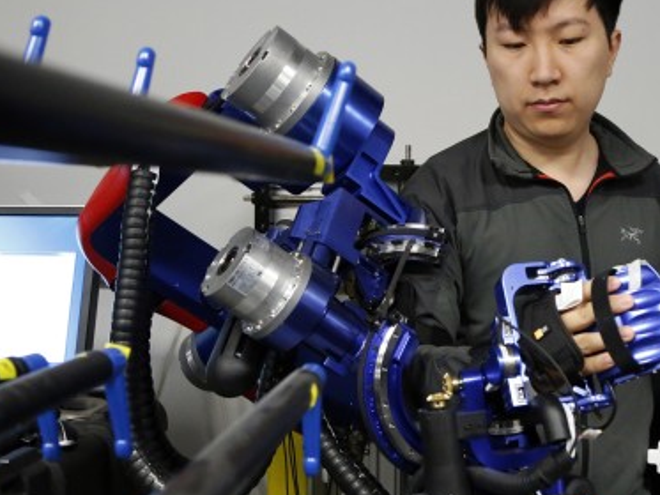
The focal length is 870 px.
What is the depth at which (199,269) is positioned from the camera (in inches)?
44.6

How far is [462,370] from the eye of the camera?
3.25 feet

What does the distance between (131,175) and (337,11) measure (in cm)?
146

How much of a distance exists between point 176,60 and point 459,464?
166 centimetres

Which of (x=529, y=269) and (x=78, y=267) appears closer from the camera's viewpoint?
(x=529, y=269)

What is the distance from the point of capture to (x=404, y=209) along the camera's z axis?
1.15 meters

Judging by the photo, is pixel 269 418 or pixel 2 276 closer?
pixel 269 418

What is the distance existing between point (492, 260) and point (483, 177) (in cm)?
15

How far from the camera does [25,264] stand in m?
1.94

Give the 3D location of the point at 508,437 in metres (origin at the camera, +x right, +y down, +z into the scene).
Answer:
(0.21, 0.22, 1.00)

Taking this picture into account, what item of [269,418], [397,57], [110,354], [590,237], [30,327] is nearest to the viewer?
[269,418]

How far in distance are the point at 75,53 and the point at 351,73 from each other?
168cm

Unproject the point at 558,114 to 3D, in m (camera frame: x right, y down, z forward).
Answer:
(0.36, -0.21, 1.35)

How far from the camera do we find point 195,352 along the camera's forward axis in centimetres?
117

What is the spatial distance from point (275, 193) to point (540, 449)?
122 cm

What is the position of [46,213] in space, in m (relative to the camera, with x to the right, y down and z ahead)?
(-0.59, -0.07, 1.96)

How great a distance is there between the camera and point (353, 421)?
112 cm

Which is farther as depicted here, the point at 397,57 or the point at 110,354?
the point at 397,57

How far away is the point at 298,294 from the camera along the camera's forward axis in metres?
0.97

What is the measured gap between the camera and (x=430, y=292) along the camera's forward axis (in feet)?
3.93

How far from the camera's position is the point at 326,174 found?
565 millimetres

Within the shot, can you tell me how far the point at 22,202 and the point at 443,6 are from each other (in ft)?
4.04

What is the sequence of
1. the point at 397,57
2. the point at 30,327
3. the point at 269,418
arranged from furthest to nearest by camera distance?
the point at 397,57, the point at 30,327, the point at 269,418
